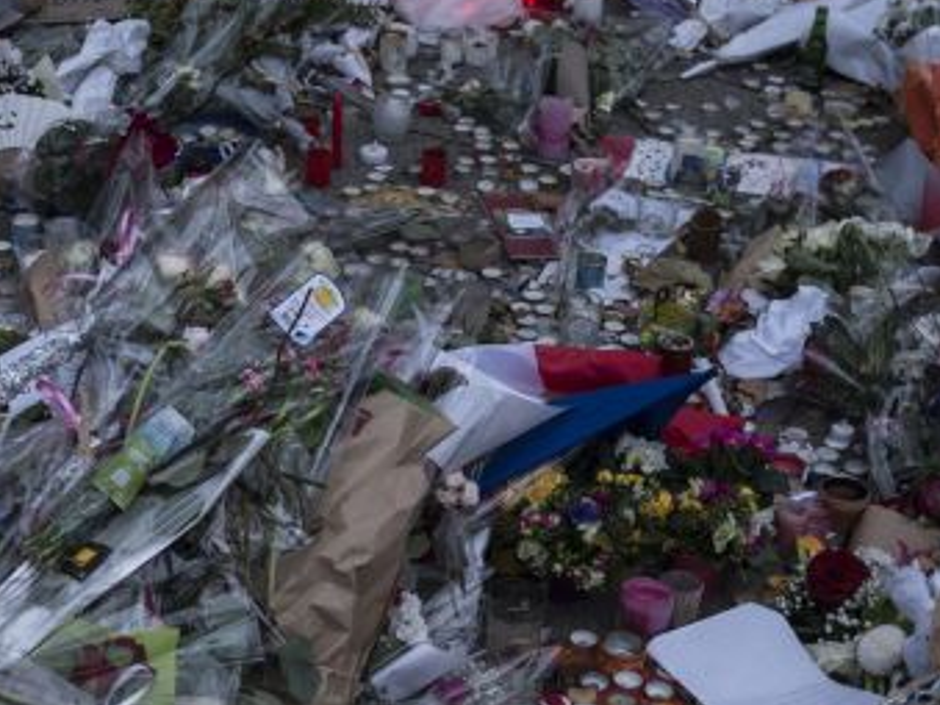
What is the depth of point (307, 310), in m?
4.148
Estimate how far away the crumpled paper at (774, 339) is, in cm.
518.8
